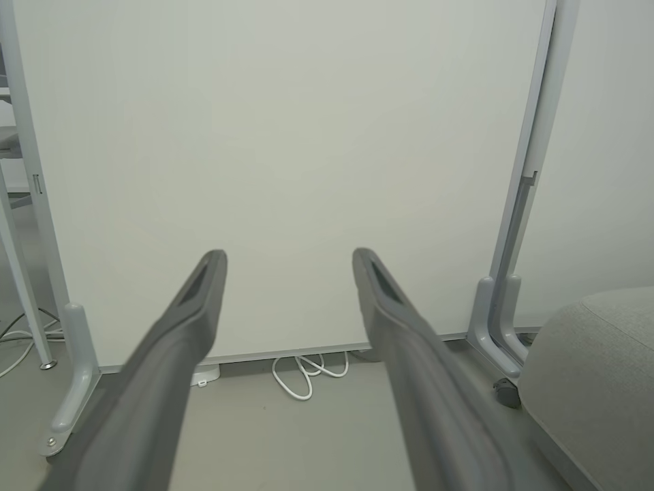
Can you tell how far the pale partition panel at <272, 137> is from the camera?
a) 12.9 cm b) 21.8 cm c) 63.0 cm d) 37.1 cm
c) 63.0 cm
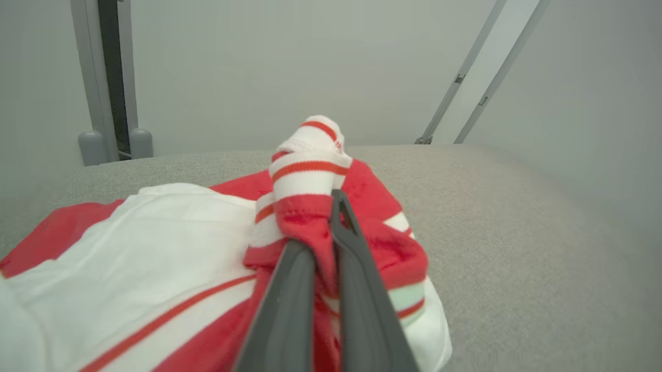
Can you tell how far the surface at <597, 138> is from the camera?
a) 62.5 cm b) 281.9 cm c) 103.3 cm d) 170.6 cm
a) 62.5 cm
